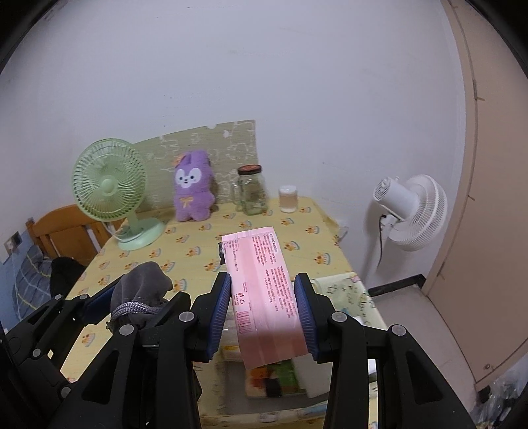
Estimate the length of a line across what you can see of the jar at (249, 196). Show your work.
Actual size: about 14.8 cm
Edge pixels: (244, 165), (252, 214)
Size in the image = sqrt((252 - 244)^2 + (214 - 165)^2) = 50 px
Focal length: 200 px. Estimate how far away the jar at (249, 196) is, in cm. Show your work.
Depth = focal length * actual size / size in the image = 200 * 14.8 / 50 = 59.2 cm
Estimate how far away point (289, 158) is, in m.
0.652
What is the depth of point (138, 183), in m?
0.436
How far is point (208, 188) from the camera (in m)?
0.605
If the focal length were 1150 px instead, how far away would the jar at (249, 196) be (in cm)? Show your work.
Depth = focal length * actual size / size in the image = 1150 * 14.8 / 50 = 340.4 cm
